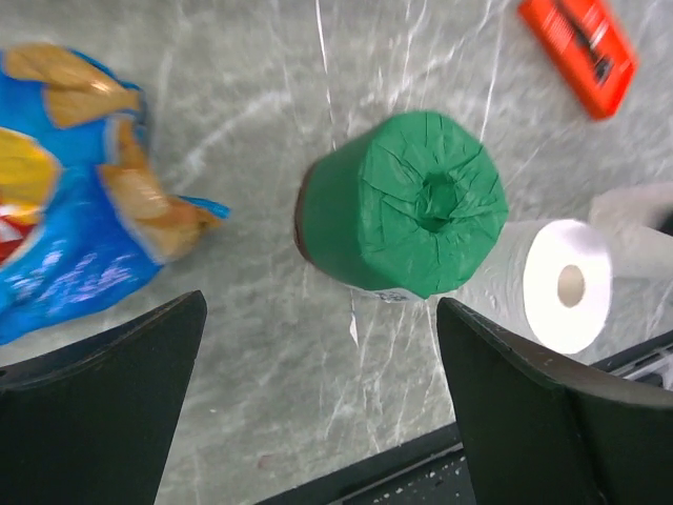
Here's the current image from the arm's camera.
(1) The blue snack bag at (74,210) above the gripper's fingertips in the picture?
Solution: yes
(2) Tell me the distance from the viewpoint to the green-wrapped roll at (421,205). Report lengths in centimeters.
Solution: around 25.3 centimetres
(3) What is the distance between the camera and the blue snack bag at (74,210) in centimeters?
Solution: around 17.9 centimetres
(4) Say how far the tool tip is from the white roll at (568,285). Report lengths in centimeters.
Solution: around 26.4 centimetres
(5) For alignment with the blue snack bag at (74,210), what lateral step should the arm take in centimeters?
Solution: left: 10.9 centimetres
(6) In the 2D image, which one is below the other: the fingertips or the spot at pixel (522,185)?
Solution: the fingertips
